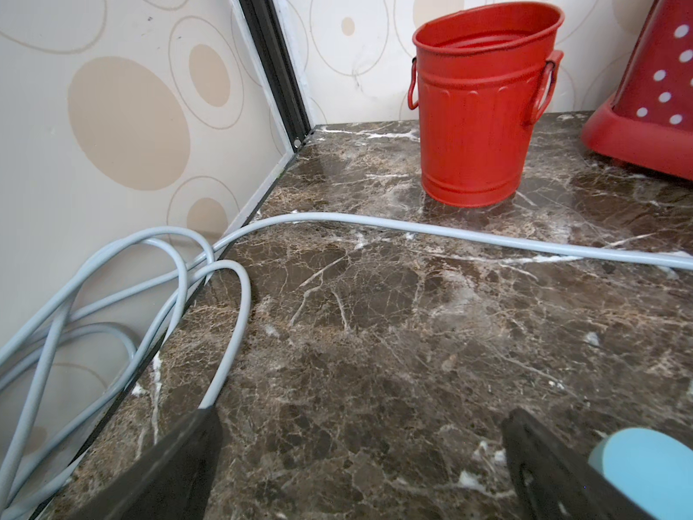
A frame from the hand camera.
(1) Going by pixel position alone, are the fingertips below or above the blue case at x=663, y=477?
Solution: above
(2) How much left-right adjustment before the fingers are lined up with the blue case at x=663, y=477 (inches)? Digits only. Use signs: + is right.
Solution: +4.7
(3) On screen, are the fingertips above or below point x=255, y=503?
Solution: above
